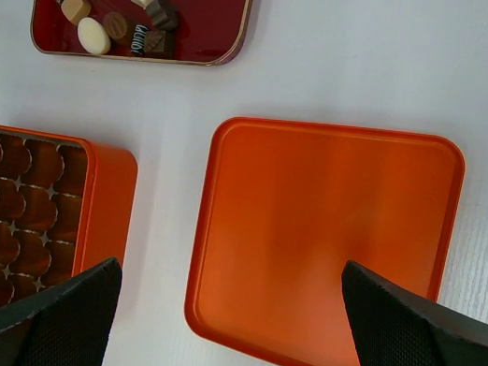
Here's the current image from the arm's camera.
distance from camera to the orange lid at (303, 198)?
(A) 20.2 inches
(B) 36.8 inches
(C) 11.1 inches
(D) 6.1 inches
C
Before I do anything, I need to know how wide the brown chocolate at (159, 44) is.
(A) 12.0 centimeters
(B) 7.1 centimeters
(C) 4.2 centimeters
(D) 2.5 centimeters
D
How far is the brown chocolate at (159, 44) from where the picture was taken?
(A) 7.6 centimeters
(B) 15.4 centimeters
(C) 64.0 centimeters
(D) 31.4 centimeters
D
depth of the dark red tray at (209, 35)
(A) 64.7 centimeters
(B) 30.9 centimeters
B
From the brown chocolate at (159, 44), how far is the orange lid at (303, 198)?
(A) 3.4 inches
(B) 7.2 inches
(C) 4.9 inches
B
